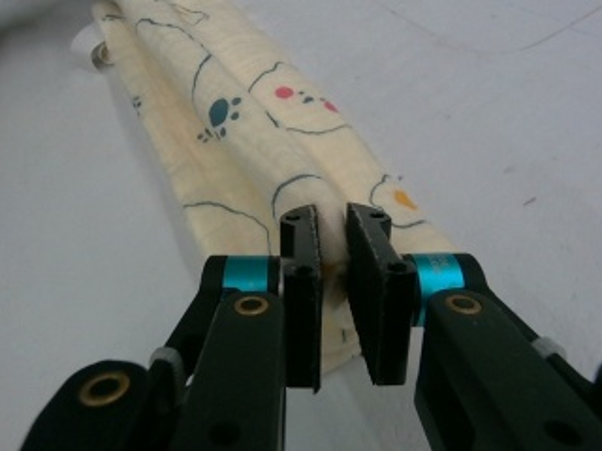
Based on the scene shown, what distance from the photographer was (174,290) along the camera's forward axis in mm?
156

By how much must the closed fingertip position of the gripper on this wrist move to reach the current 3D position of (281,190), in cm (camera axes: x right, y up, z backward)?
(-1.2, 1.7, -1.8)

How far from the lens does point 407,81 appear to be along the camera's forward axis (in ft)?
0.60

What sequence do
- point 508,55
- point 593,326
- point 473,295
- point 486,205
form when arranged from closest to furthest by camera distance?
point 473,295
point 593,326
point 486,205
point 508,55

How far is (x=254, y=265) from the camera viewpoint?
0.08 meters

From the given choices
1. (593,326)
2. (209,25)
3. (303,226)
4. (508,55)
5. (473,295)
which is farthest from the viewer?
(209,25)

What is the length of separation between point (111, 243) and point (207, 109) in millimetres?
73

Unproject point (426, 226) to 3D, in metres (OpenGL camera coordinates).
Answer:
(0.040, 0.000, -0.133)

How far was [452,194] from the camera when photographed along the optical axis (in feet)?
0.48

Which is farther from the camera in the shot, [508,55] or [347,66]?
[347,66]

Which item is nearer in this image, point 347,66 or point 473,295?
point 473,295

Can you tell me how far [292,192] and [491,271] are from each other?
0.219 ft

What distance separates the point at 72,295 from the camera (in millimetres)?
169

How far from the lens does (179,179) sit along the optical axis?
0.594 feet

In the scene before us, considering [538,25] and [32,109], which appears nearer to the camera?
[538,25]

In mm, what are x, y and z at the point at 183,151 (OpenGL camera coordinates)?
(-55, 35, -189)

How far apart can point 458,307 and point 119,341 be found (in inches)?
5.04

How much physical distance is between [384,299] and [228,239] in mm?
92

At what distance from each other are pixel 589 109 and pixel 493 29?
62 mm

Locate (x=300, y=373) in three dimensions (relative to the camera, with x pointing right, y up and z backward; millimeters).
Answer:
(0, -28, -76)

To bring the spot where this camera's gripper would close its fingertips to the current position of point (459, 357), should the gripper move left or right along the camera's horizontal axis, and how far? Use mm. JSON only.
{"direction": "right", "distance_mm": 17}

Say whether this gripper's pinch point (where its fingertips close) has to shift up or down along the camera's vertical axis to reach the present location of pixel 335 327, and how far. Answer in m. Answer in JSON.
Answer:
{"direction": "down", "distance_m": 0.020}

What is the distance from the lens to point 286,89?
0.19m

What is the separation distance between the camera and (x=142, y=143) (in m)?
0.21

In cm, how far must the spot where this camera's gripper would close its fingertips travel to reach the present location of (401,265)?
3.7

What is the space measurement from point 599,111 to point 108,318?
19.9 centimetres

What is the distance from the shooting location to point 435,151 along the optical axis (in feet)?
0.52
